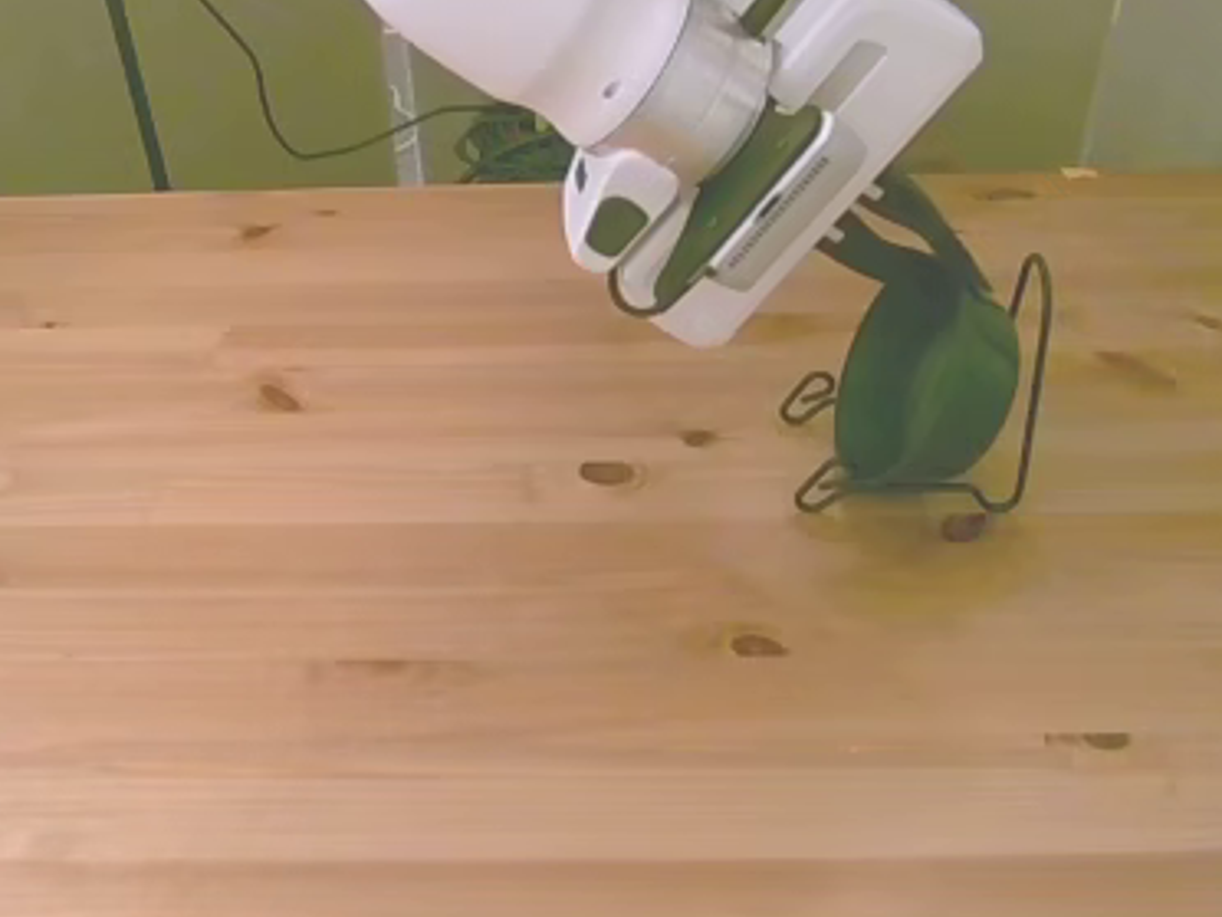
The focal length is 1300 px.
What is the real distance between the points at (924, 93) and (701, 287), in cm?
13.5
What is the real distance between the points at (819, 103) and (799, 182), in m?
0.04
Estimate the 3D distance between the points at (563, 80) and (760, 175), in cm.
11.3
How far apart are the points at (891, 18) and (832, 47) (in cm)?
2.7
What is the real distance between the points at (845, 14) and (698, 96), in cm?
7.3
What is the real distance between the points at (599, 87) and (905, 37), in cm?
13.4
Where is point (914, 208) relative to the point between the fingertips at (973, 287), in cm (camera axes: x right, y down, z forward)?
-4.1, -3.7, -4.1
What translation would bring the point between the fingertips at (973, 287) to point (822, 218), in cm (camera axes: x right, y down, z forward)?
-8.6, -3.2, -4.8
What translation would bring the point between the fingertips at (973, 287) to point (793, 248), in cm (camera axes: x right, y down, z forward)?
-9.8, -1.9, -4.0
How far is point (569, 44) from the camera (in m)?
0.52
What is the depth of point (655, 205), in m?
0.57
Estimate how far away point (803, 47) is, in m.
0.55
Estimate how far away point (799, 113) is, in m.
0.57
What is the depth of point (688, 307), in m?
0.62
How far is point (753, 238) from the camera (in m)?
0.60
